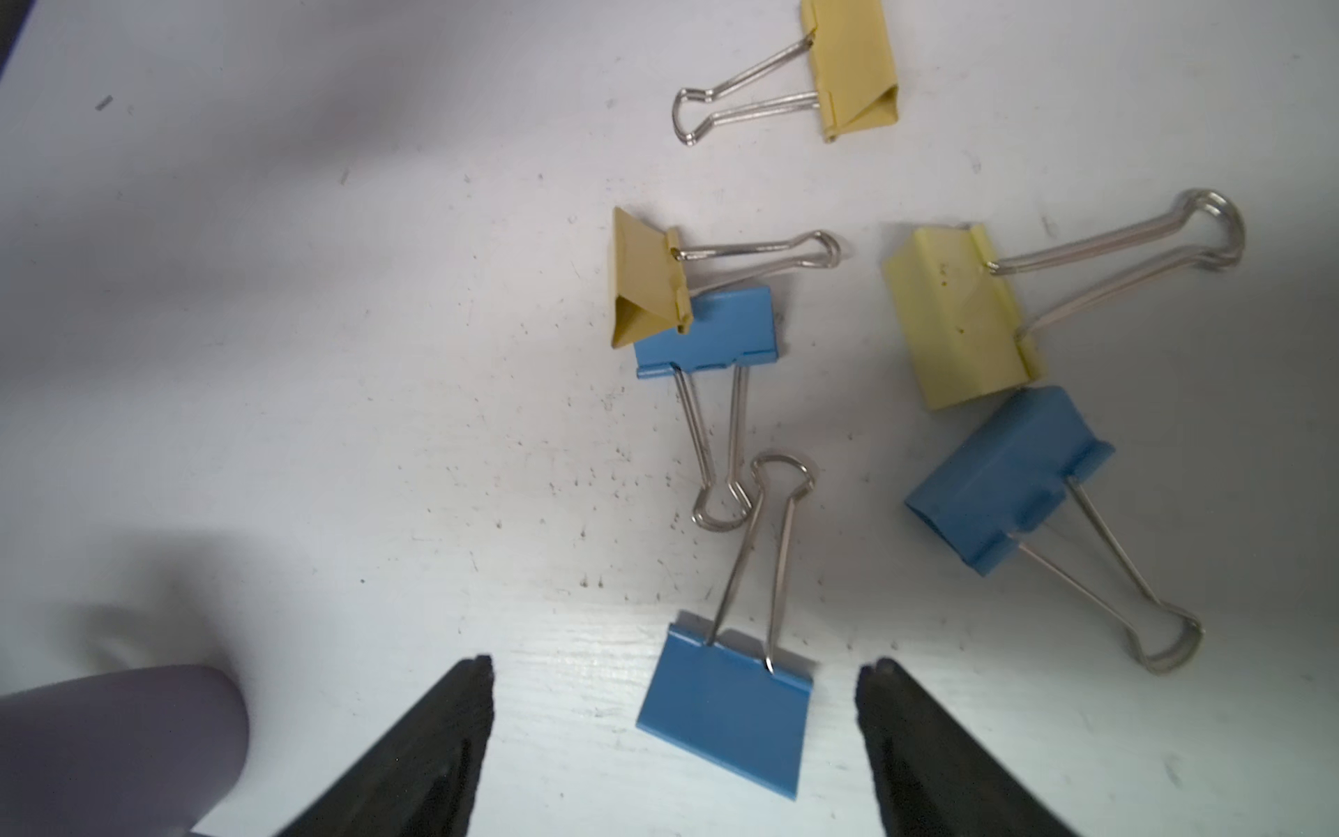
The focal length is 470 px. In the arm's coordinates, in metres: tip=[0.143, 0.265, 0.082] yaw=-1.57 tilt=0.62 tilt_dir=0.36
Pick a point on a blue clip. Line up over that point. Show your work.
Blue clip: pixel (724, 714)
Where the gripper would land: (724, 593)
Offset right in the picture ≈ 0.003 m
Offset up in the picture ≈ -0.030 m
Picture right, in the arm's axes = (cos(yaw), sin(yaw)) = (cos(-1.57), sin(-1.57)) = (0.001, -1.000)
Picture up, in the arm's axes = (-sin(yaw), cos(yaw)) = (1.000, 0.001)
Move = offset right * picture right + offset up * picture up = 0.003 * (0.001, -1.000) + (-0.030) * (1.000, 0.001) = (-0.030, -0.003) m
New position = tip + move = (0.143, 0.265) + (-0.030, -0.003) = (0.113, 0.262) m
Distance to move = sqrt((-0.030)^2 + (-0.003)^2) = 0.030 m
Lined up to begin with (within 0.02 m)? 0.030 >= 0.02, so no
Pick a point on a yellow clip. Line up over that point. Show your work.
Yellow clip: pixel (649, 282)
Where the gripper would land: (724, 593)
Offset right in the picture ≈ -0.020 m
Offset up in the picture ≈ 0.097 m
Picture right, in the arm's axes = (cos(yaw), sin(yaw)) = (cos(-1.57), sin(-1.57)) = (0.001, -1.000)
Picture up, in the arm's axes = (-sin(yaw), cos(yaw)) = (1.000, 0.001)
Move = offset right * picture right + offset up * picture up = -0.020 * (0.001, -1.000) + 0.097 * (1.000, 0.001) = (0.097, 0.020) m
New position = tip + move = (0.143, 0.265) + (0.097, 0.020) = (0.240, 0.285) m
Distance to move = sqrt(0.097^2 + 0.020^2) = 0.099 m
Lined up to begin with (within 0.02 m)? 0.099 >= 0.02, so no
